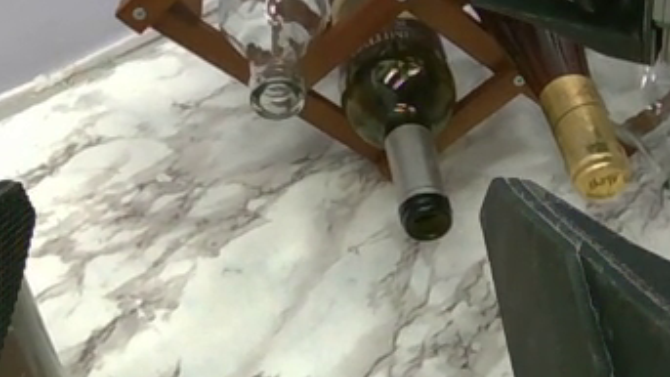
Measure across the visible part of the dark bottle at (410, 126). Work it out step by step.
Physical size ≈ 5.5 cm
Endpoints: (354, 126), (444, 126)
Size in the image = 444 − 354 = 90 px
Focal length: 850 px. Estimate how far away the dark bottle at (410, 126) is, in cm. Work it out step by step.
Distance from the camera = focal length × physical size ÷ size in the image = 850 × 5.5 ÷ 90 = 51.9 cm
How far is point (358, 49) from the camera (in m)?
0.509
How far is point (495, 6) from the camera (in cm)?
39.1
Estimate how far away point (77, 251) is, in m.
0.558
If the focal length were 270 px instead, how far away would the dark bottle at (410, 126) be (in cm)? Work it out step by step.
Distance from the camera = focal length × physical size ÷ size in the image = 270 × 5.5 ÷ 90 = 16.5 cm
